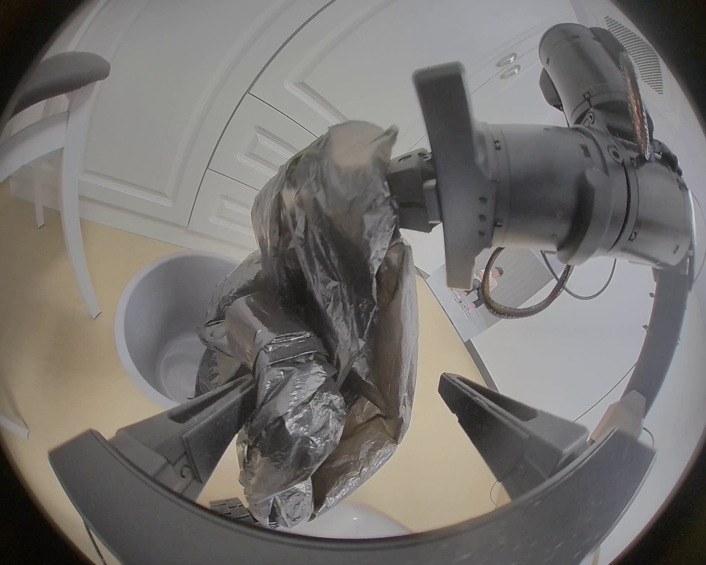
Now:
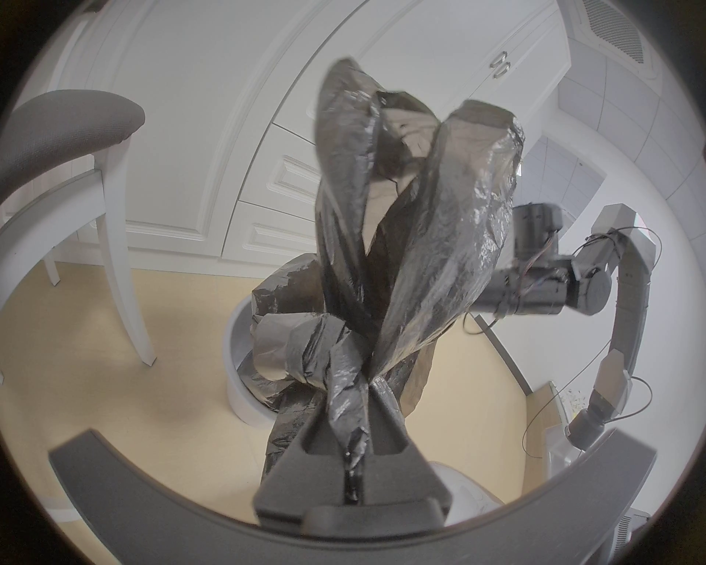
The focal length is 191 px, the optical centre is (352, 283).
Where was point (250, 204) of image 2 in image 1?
[219, 174]
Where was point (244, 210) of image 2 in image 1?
[212, 179]
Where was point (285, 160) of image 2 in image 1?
[257, 131]
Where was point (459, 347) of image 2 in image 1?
[440, 370]
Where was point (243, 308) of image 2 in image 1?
[161, 263]
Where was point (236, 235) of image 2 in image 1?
[203, 206]
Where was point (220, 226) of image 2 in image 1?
[188, 193]
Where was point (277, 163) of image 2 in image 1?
[248, 134]
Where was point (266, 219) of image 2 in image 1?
[234, 192]
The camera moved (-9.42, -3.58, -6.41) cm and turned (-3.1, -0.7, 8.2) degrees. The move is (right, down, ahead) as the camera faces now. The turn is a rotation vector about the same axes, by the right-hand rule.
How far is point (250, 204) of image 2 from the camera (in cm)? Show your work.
In image 1: (219, 174)
Lens distortion: too large to triangulate
Estimated depth ≈ 39.9 cm
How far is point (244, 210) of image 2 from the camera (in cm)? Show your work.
In image 1: (212, 179)
Lens distortion: too large to triangulate
Estimated depth ≈ 40.3 cm
